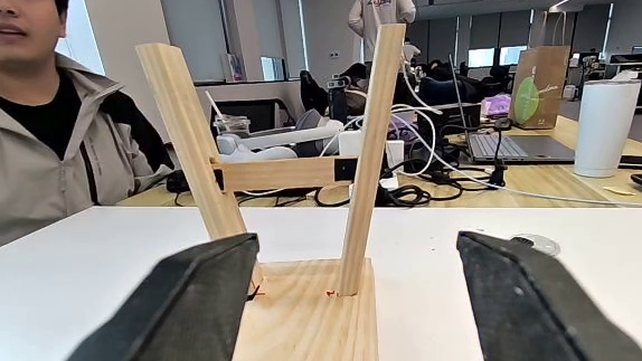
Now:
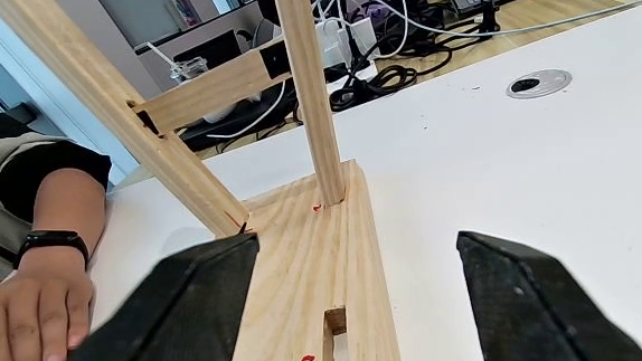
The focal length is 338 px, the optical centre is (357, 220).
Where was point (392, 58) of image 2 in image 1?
[411, 177]
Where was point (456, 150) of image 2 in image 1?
[458, 280]
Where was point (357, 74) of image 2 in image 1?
[381, 181]
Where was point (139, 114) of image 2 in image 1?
[215, 171]
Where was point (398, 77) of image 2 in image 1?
[415, 195]
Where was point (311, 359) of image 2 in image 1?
out of view
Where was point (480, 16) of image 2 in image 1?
[490, 168]
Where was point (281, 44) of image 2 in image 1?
[354, 160]
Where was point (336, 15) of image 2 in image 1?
hidden
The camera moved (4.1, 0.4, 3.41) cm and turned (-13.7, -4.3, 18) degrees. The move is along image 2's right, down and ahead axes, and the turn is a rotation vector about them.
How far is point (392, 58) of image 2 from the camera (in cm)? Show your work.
Same point in image 1: (411, 177)
Lens distortion: small
Corrected for the turn = (411, 177) rotated by (13.7, 4.3, -18) degrees = (411, 70)
Parallax in x = 411 - 392 = 19 px
Pixels from centre = 411 - 357 = 54 px
Depth = (focal length * move right - pixels from centre * move ahead) / parallax = (338 * 4.1 - 54 * 3.41) / 19 = (1385.8 - 184.14) / 19 = 1201.66 / 19 = 63.2 cm
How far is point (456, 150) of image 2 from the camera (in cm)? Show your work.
Same point in image 1: (458, 280)
Lens distortion: small
Corrected for the turn = (458, 280) rotated by (13.7, 4.3, -18) degrees = (487, 161)
Parallax in x = 487 - 456 = 31 px
Pixels from centre = 487 - 357 = 130 px
Depth = (focal length * move right - pixels from centre * move ahead) / parallax = (338 * 4.1 - 130 * 3.41) / 31 = (1385.8 - 443.3) / 31 = 942.5 / 31 = 30.4 cm
